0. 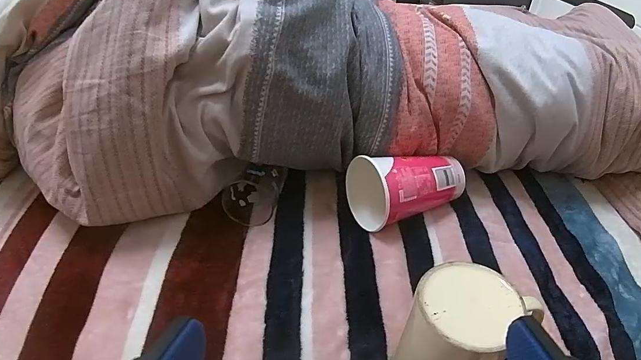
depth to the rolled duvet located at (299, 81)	0.319 m.
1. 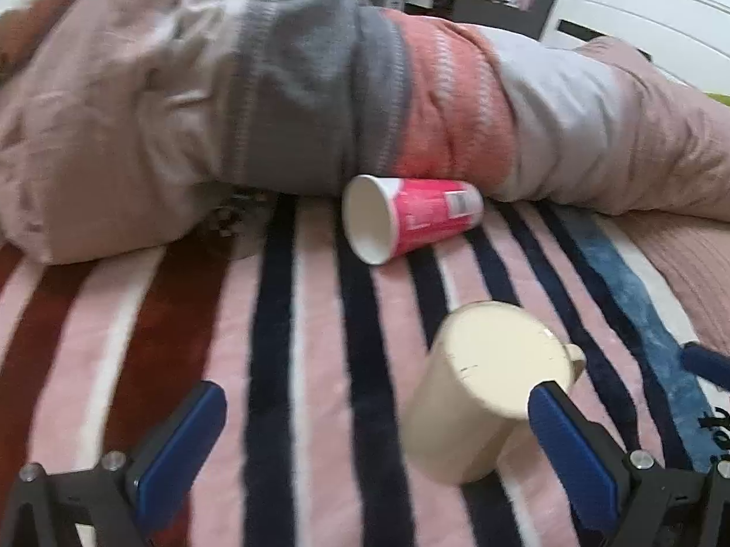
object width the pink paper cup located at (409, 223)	0.068 m.
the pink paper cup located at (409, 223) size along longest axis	0.139 m.
